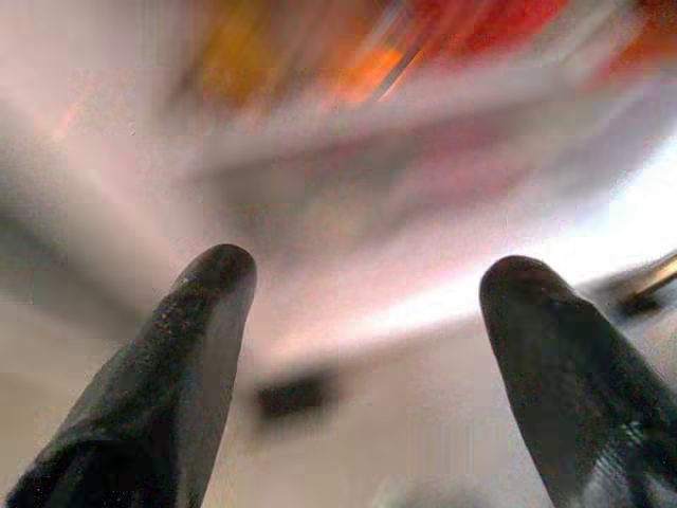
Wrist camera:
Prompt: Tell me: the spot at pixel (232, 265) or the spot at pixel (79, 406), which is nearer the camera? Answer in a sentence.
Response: Out of the spot at pixel (232, 265) and the spot at pixel (79, 406), closest to the camera is the spot at pixel (79, 406).

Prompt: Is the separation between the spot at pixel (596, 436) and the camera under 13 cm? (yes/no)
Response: Yes.

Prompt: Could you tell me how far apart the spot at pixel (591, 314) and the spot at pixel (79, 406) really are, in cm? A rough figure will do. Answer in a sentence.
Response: The direct distance between the spot at pixel (591, 314) and the spot at pixel (79, 406) works out to 8 cm.

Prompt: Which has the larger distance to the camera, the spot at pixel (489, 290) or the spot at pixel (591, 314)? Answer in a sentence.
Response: Between the spot at pixel (489, 290) and the spot at pixel (591, 314), the more distant from the lens is the spot at pixel (489, 290).

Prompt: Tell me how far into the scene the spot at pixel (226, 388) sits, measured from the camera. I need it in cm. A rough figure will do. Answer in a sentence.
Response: From the viewpoint of this photo, the spot at pixel (226, 388) is 8 cm away.

